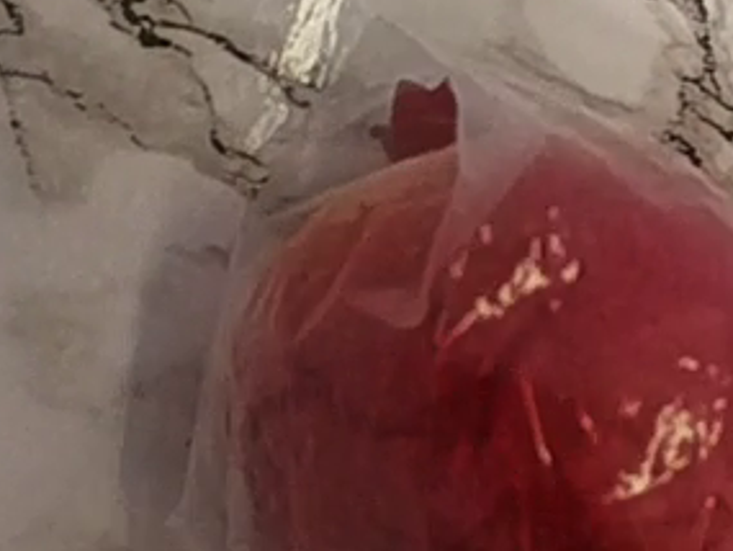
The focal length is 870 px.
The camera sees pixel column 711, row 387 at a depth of 3 inches.
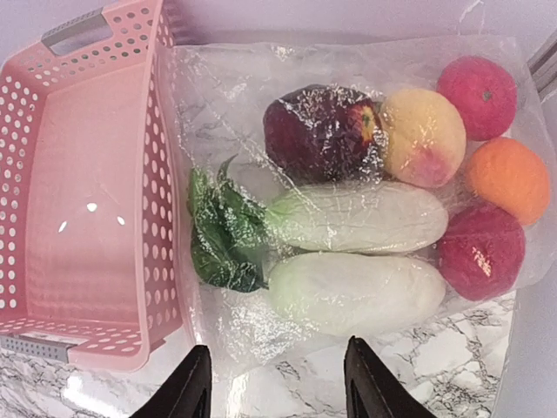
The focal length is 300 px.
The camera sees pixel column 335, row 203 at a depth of 8 inches.
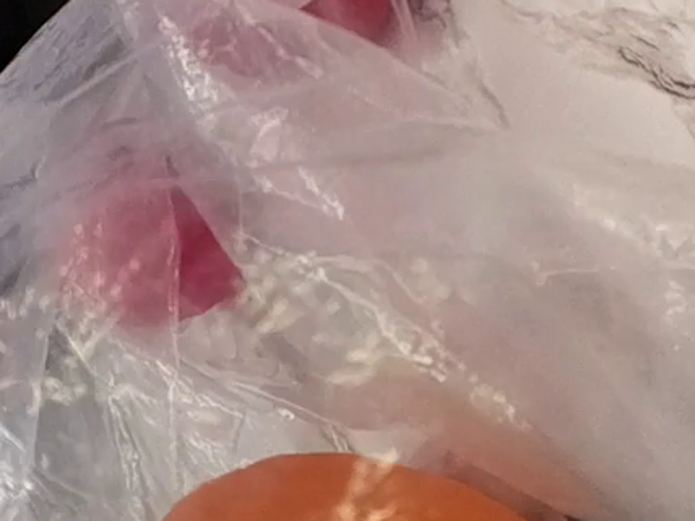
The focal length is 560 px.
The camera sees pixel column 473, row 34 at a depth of 5 inches.
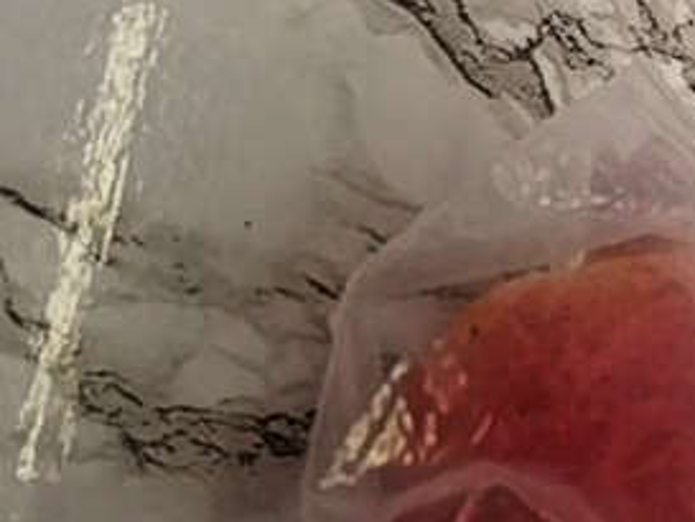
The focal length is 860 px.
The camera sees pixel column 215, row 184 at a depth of 4 inches.
